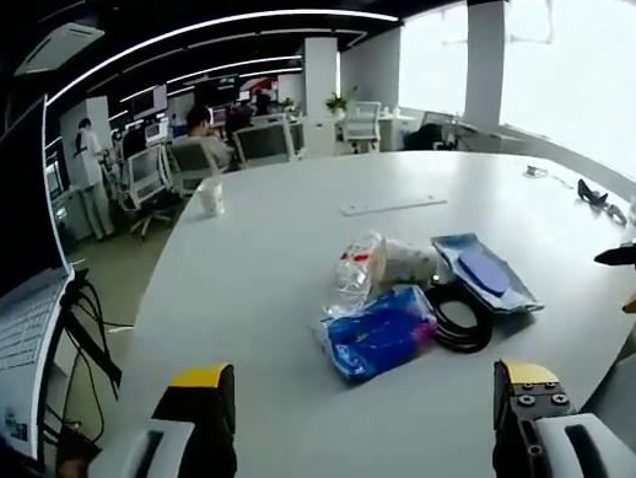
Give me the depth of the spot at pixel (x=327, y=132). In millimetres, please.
The camera is 3031 millimetres from the spot at pixel (x=327, y=132).
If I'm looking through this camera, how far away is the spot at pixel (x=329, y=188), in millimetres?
That's 756 millimetres.
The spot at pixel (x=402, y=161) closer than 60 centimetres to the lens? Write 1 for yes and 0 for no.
0
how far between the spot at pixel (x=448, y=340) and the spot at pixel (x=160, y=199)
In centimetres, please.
Around 302.0 centimetres, point to point.
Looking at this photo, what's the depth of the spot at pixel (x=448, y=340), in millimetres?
Roughly 267 millimetres.
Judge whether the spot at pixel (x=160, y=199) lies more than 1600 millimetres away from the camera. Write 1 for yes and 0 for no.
1
